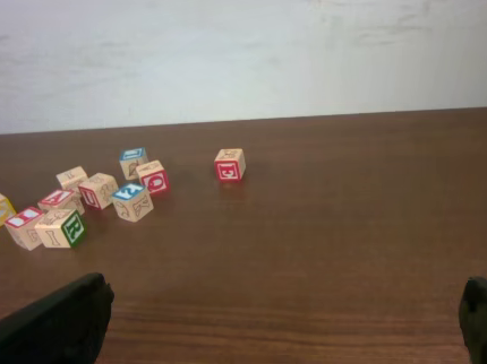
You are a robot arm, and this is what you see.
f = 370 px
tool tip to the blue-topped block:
35.3 centimeters
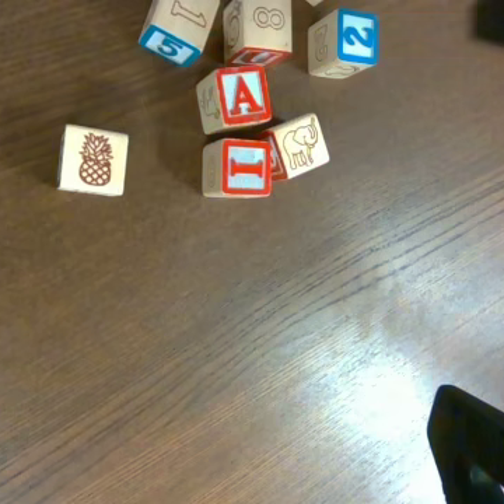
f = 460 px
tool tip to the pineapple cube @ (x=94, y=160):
15.9 centimeters
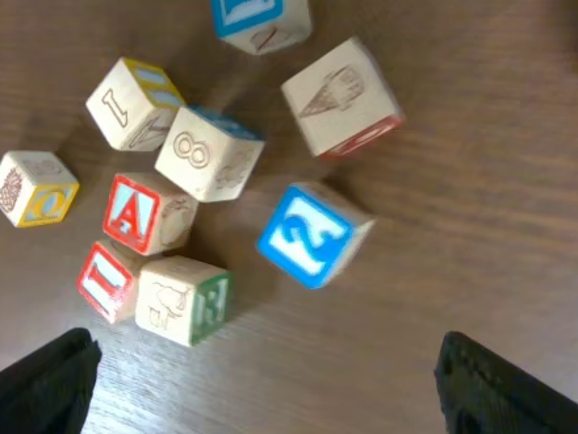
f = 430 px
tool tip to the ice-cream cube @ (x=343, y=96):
9.7 centimeters
